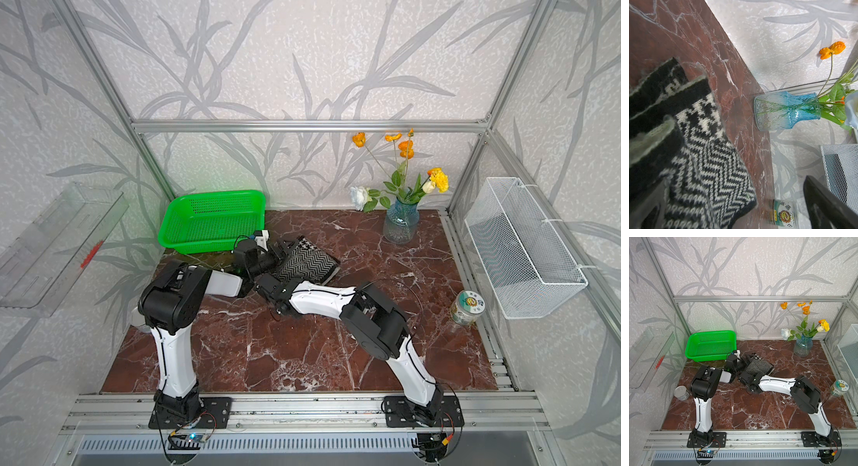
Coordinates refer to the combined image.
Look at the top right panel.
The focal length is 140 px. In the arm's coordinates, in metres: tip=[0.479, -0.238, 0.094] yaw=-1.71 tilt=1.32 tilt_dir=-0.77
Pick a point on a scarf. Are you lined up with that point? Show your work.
Scarf: pixel (705, 174)
Where the gripper would land, going straight down: (681, 181)
Gap right in the image: about 0.049 m
Gap up in the image: about 0.005 m
Image right, in the arm's axes = (cos(yaw), sin(yaw)) = (cos(-1.71), sin(-1.71)) = (-0.139, -0.990)
Image up, in the arm's axes = (-sin(yaw), cos(yaw)) = (0.990, -0.139)
Move = gap right * image right + gap up * image up = 0.049 * (-0.139, -0.990) + 0.005 * (0.990, -0.139) = (-0.002, -0.049) m
Goal = tip + move = (0.479, -0.238) + (-0.002, -0.049) = (0.477, -0.287) m
Length of the move = sqrt((-0.002)^2 + (-0.049)^2) = 0.049 m
Lined up (within 0.02 m)? 0.049 >= 0.02, so no
